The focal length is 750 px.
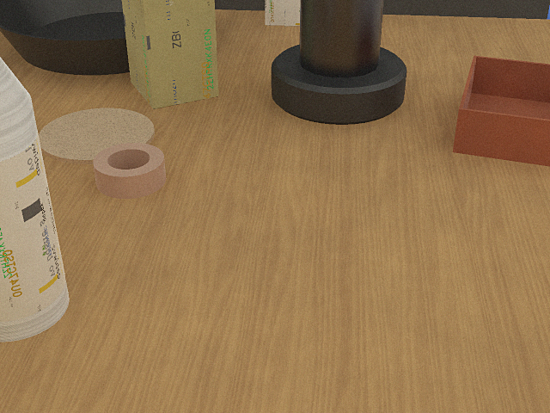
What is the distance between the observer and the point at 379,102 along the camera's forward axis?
65.5 centimetres

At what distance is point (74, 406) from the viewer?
0.386 m

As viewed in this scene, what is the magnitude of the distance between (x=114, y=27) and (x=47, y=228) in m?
0.502

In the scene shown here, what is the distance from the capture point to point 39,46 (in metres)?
0.729

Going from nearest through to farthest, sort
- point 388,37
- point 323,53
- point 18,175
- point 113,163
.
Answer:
1. point 18,175
2. point 113,163
3. point 323,53
4. point 388,37

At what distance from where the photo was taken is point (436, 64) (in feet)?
2.561

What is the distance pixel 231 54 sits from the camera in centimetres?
80.4

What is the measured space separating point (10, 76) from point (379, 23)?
0.370 metres

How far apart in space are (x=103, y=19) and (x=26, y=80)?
179mm

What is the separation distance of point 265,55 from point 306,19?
154 mm

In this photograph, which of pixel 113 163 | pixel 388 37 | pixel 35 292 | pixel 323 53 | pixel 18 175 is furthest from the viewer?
pixel 388 37

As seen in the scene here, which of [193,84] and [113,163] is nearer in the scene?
[113,163]

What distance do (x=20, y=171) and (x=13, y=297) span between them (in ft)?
0.247

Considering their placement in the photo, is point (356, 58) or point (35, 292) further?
point (356, 58)

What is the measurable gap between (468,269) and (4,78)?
0.989 feet

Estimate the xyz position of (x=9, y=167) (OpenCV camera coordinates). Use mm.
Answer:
(-134, -20, 377)

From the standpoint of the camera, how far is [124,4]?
69.1 centimetres

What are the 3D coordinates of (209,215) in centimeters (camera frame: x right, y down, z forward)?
(-4.7, 0.6, 53.8)

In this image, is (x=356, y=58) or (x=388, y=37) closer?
(x=356, y=58)

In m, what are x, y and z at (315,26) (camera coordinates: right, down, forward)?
(0.035, -0.155, 0.645)

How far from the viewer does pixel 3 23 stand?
798 mm

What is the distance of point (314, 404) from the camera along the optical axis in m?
0.387

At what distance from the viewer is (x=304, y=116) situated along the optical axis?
66.3cm
